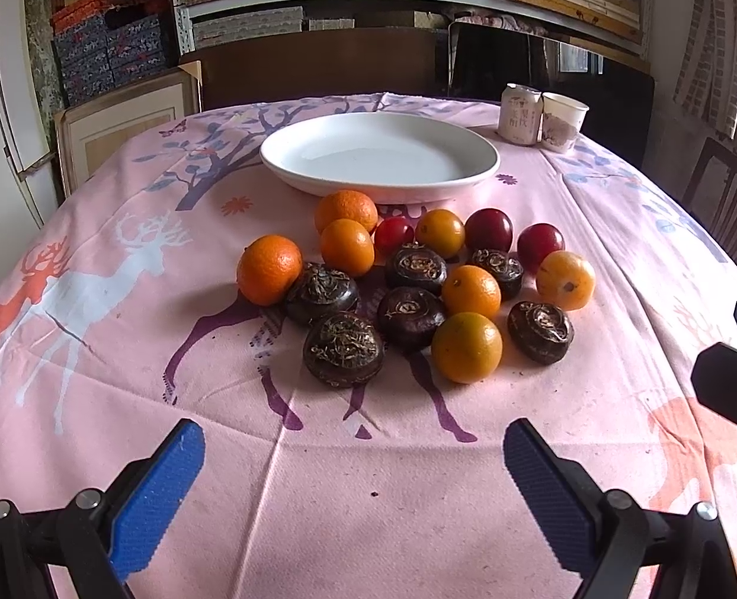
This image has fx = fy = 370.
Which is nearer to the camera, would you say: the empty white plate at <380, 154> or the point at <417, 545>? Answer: The point at <417, 545>, I think.
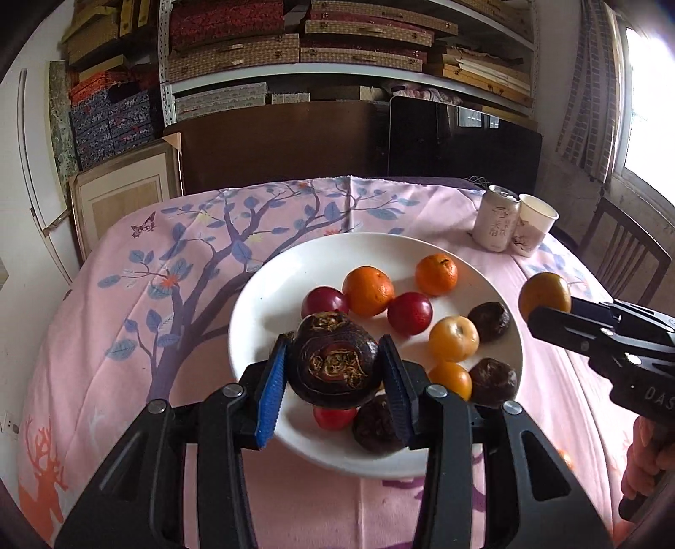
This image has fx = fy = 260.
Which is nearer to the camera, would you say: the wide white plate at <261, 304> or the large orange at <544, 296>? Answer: The large orange, I think.
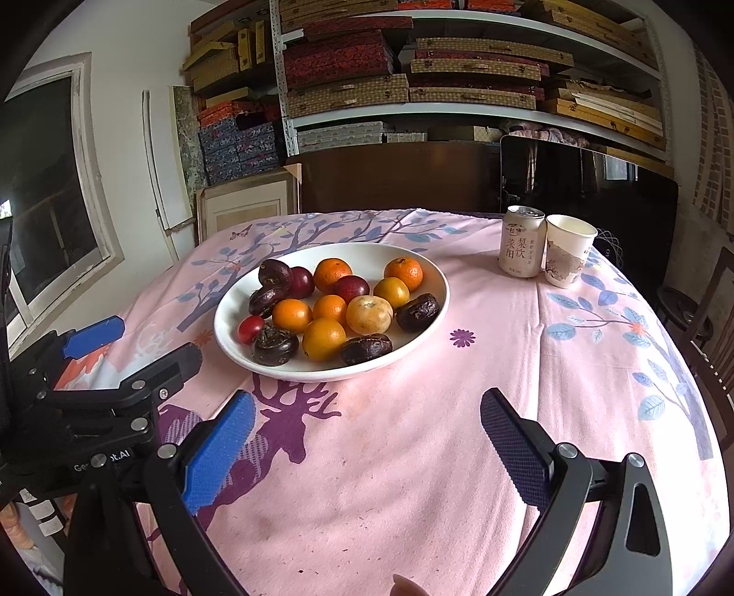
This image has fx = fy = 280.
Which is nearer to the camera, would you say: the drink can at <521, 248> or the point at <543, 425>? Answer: The point at <543, 425>, I think.
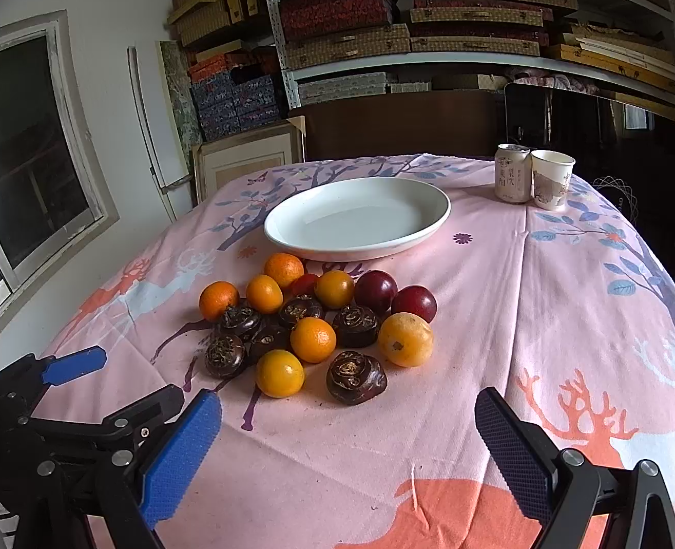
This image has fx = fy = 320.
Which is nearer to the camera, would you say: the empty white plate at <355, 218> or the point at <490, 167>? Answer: The empty white plate at <355, 218>, I think.
